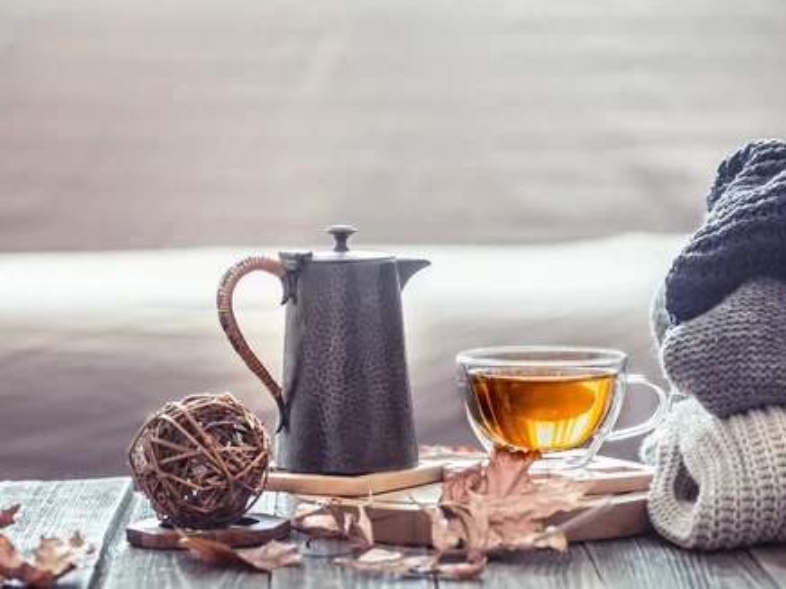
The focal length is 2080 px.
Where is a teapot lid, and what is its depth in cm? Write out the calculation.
Pixel: (338, 251)
Opposite edges: (278, 254), (392, 254)
Size in the image = 392 - 278 = 114 px
Physical size: about 7.3 cm
Distance = focal length * physical size / size in the image = 2080 * 7.3 / 114 = 133.2 cm
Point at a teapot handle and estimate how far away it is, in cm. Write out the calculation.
Pixel: (235, 326)
Opposite edges: (240, 262), (278, 431)
Size in the image = sqrt((278 - 240)^2 + (431 - 262)^2) = 173 px
Physical size: about 10.9 cm
Distance = focal length * physical size / size in the image = 2080 * 10.9 / 173 = 131.1 cm
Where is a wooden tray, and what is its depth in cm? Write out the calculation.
Pixel: (594, 508)
Opposite edges: (291, 512), (644, 498)
Size in the image = sqrt((644 - 291)^2 + (512 - 498)^2) = 353 px
Physical size: about 21.5 cm
Distance = focal length * physical size / size in the image = 2080 * 21.5 / 353 = 126.7 cm
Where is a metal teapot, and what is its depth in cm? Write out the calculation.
Pixel: (336, 357)
Opposite edges: (327, 229), (356, 474)
Size in the image = sqrt((356 - 327)^2 + (474 - 229)^2) = 247 px
Physical size: about 15.7 cm
Distance = focal length * physical size / size in the image = 2080 * 15.7 / 247 = 132.2 cm
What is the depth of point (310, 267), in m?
1.327
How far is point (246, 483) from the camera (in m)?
1.224
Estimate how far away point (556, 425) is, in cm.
130.3
